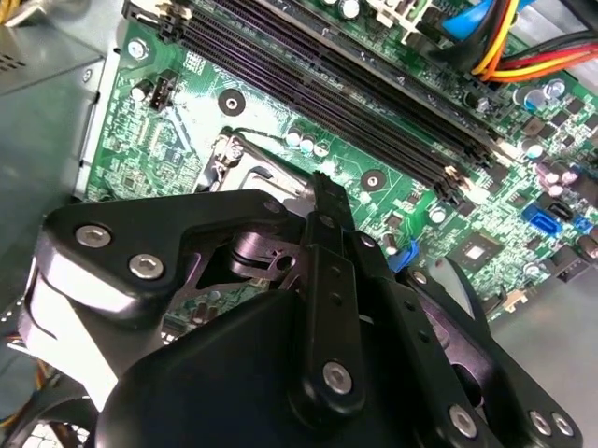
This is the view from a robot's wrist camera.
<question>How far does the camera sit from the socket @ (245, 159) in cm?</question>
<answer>It's roughly 17.5 centimetres from the lens.</answer>
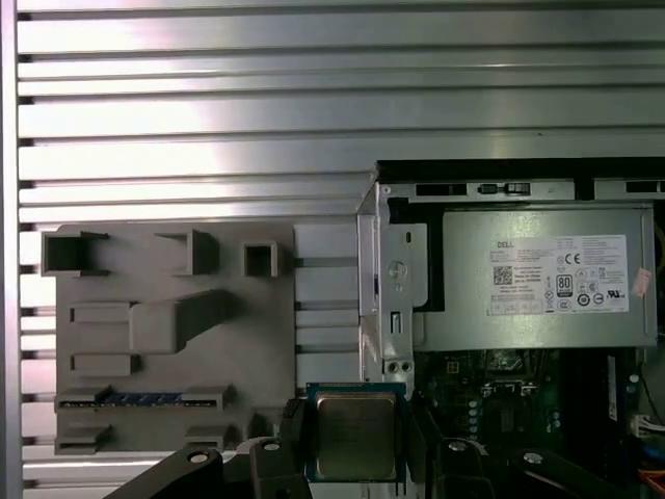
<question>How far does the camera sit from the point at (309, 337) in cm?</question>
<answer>It's roughly 38.2 centimetres from the lens.</answer>
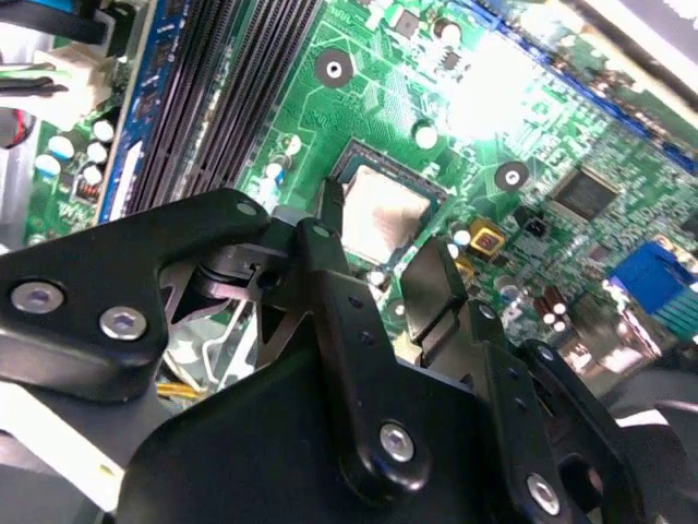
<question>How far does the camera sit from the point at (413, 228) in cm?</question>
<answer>It's roughly 16.8 centimetres from the lens.</answer>
